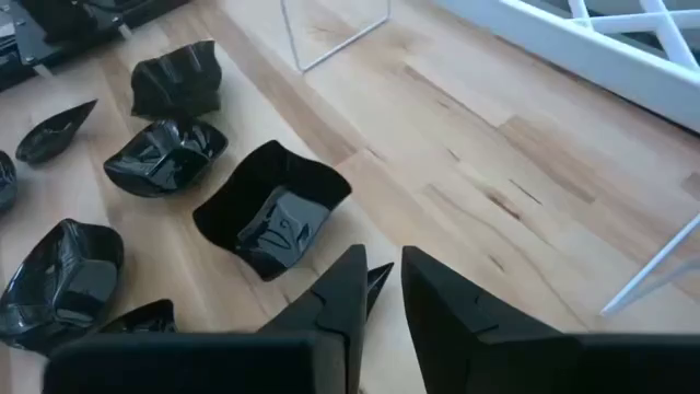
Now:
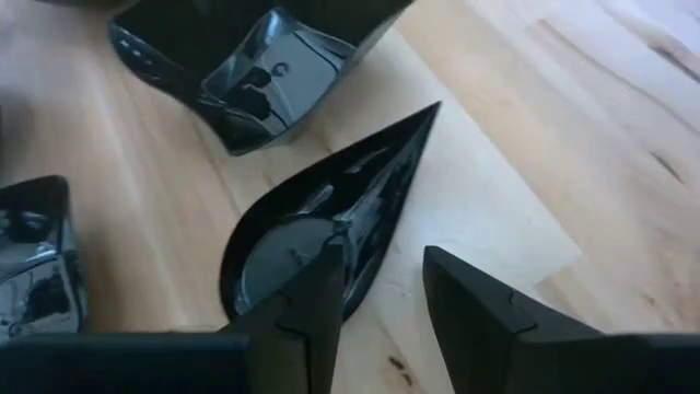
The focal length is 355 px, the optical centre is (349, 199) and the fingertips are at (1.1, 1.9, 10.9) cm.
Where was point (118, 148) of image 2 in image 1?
[191, 278]
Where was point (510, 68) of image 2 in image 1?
[413, 213]
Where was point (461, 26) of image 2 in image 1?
[384, 190]
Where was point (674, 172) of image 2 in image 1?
[500, 266]
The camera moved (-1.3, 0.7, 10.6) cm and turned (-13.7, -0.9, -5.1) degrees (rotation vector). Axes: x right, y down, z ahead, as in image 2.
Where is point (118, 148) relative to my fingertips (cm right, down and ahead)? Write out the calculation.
Match in image 1: (191, 278)
Lens distortion: small
Without the rotation = (191, 278) rotated by (13.7, 0.9, 5.1) degrees = (198, 178)
Disparity in x = 198 - 118 = 80 px
Pixels from centre = 198 - 349 = -151 px
Depth = (focal length * move right - pixels from centre * move ahead) / disparity = (355 * (-1.3) - (-151) * 10.6) / 80 = (-461.5 - (-1600.6)) / 80 = 1139.1 / 80 = 14.2 cm
Right of the camera ≈ -9.4 cm
Down from the camera ≈ -2.1 cm
Offset = (right, down, depth) - fingertips = (-9.4, -2.1, 14.2) - (1.1, 1.9, 10.9) = (-10.5, -4.0, 3.3) cm
Is that point where the fingertips would close? no
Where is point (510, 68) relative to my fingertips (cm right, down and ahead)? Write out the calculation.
Match in image 1: (413, 213)
Lens distortion: small
Without the rotation = (413, 213) rotated by (13.7, 0.9, 5.1) degrees = (422, 133)
Disparity in x = 422 - 510 = -88 px
Pixels from centre = 422 - 349 = 73 px
Depth = (focal length * move right - pixels from centre * move ahead) / disparity = (355 * (-1.3) - 73 * 10.6) / (-88) = (-461.5 - 773.8) / (-88) = -1235.3 / (-88) = 14.0 cm
Right of the camera = (x - centre x) * depth / focal length = (510 - 349) * 14.0 / 355 = 6.3 cm
Down from the camera = (y - centre y) * depth / focal length = (68 - 199) * 14.0 / 355 = -5.2 cm
Offset = (right, down, depth) - fingertips = (6.3, -5.2, 14.0) - (1.1, 1.9, 10.9) = (5.2, -7.1, 3.1) cm
Is that point where the fingertips would close? no
